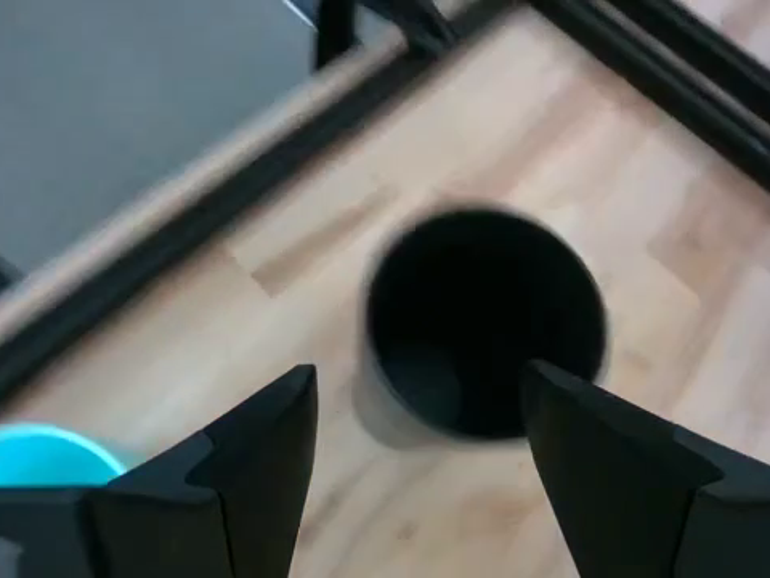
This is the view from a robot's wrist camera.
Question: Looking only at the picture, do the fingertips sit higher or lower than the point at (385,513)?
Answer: higher

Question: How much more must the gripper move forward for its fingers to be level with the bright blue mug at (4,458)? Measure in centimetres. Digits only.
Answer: 4.0

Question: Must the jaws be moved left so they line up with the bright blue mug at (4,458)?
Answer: yep

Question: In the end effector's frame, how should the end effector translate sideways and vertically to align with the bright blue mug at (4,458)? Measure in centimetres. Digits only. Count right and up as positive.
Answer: (-12.8, -5.1)

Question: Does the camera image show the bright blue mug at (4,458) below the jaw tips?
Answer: yep

